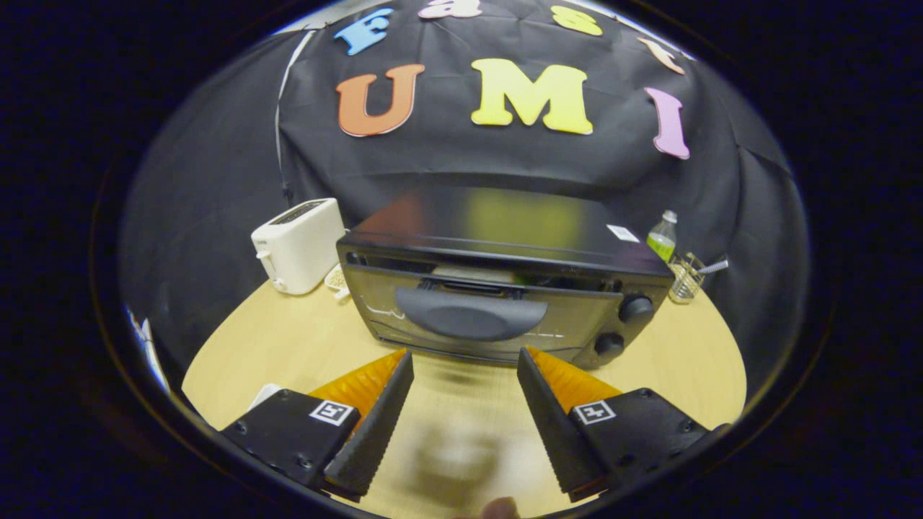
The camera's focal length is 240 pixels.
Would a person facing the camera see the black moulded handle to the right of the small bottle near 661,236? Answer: yes
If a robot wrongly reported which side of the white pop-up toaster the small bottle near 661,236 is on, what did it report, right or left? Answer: left
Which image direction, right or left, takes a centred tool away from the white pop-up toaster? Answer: right
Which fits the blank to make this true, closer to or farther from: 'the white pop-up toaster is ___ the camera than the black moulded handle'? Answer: farther from
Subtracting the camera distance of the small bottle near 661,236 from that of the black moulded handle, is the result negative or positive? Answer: negative
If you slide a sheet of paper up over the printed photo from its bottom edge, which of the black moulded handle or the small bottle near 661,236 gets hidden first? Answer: the black moulded handle
